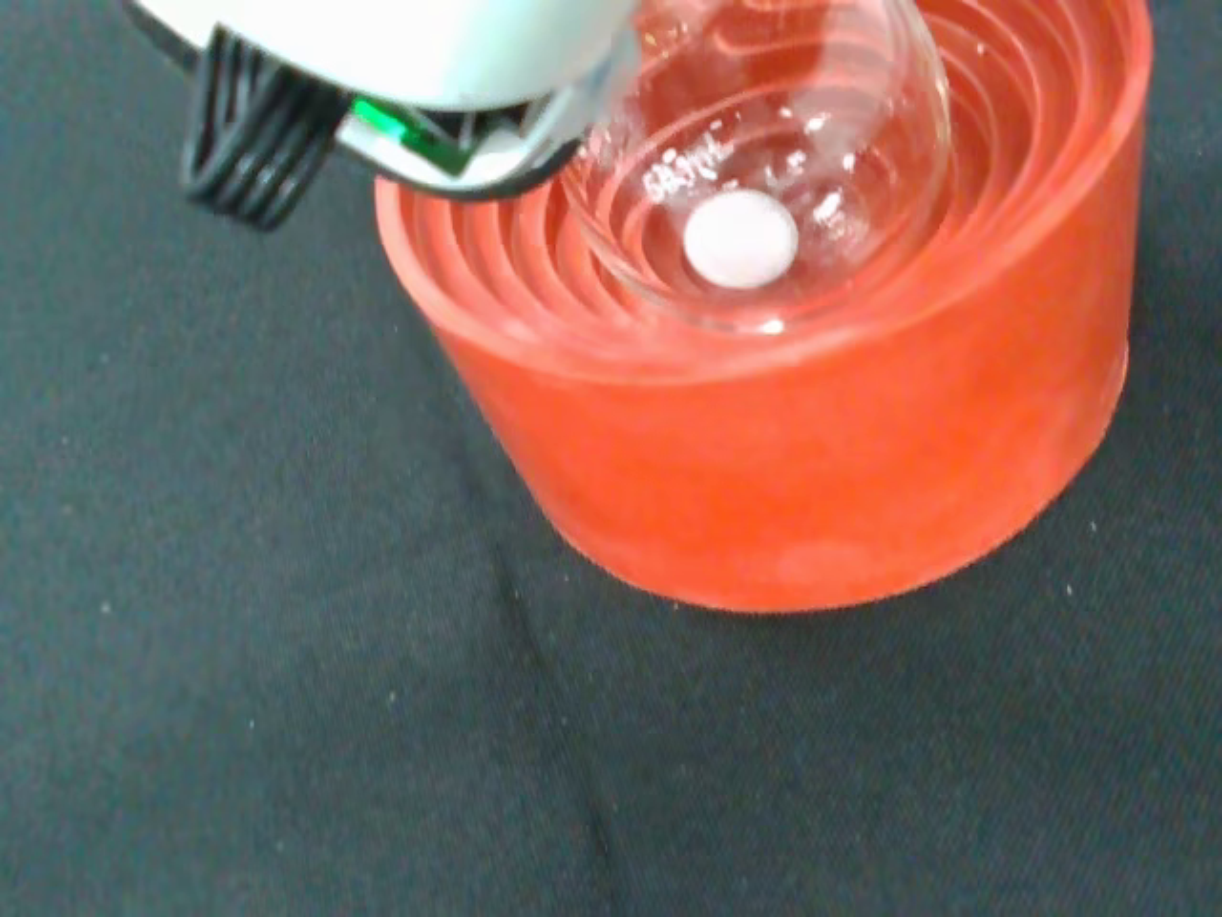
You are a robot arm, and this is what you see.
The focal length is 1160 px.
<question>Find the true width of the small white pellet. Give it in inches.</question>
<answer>about 0.6 inches</answer>
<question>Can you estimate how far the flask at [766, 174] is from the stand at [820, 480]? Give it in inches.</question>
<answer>about 1.6 inches</answer>
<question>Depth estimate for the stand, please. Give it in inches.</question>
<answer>about 5.2 inches</answer>
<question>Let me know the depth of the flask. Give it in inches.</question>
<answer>about 5.7 inches</answer>
